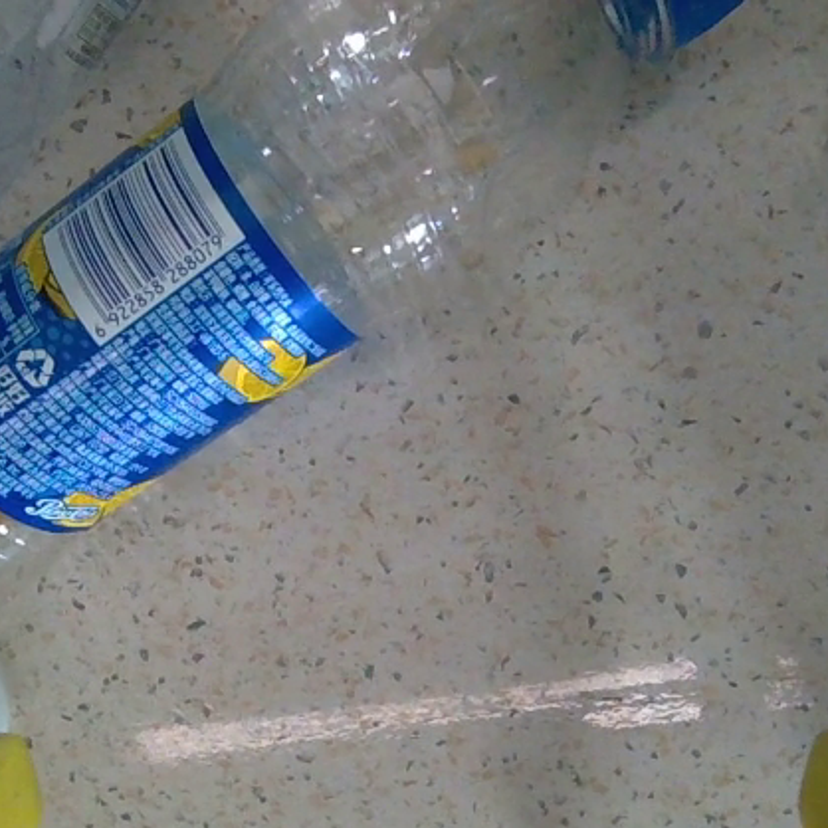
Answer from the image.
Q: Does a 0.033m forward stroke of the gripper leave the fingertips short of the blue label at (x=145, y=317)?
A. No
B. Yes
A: B. Yes
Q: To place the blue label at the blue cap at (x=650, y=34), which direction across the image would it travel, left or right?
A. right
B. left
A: A. right
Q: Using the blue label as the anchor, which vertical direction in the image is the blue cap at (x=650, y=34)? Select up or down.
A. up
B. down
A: A. up
